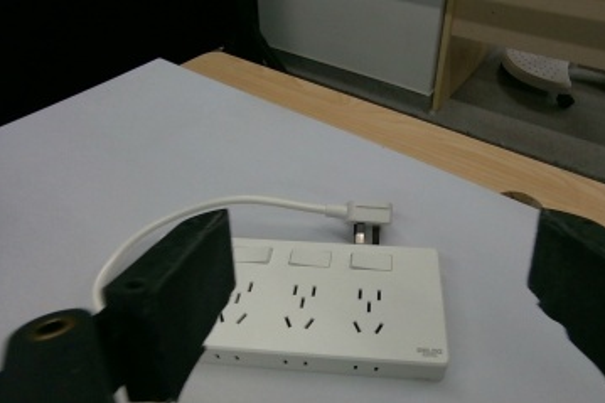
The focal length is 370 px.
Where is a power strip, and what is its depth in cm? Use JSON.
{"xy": [334, 309], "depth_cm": 23.8}
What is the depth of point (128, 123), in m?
0.440
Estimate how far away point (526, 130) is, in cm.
146.5
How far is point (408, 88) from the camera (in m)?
1.553
